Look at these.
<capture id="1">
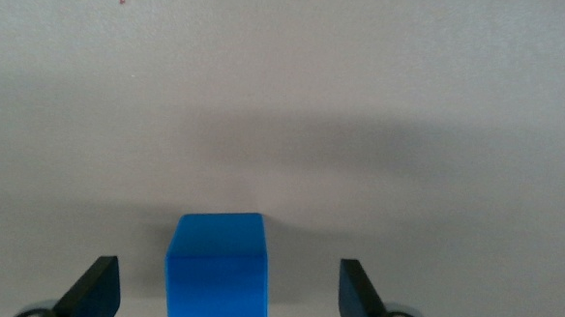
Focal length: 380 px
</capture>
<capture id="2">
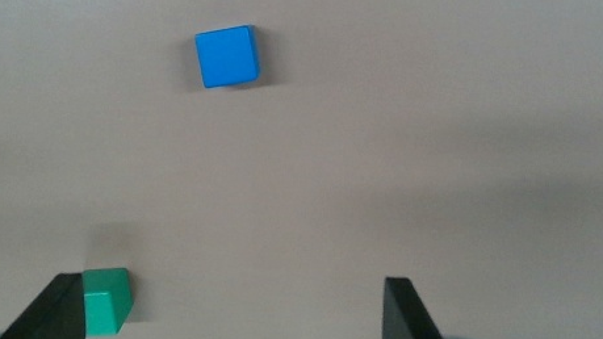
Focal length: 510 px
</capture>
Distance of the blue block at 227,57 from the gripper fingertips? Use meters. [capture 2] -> 0.308m
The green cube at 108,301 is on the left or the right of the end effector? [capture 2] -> Left
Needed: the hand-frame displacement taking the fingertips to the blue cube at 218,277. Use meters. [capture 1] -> 0.008m to the left, 0.011m down and 0.012m forward
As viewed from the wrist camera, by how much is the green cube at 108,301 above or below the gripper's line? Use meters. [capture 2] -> 0.178m down
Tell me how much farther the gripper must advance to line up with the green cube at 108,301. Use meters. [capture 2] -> 0.329m
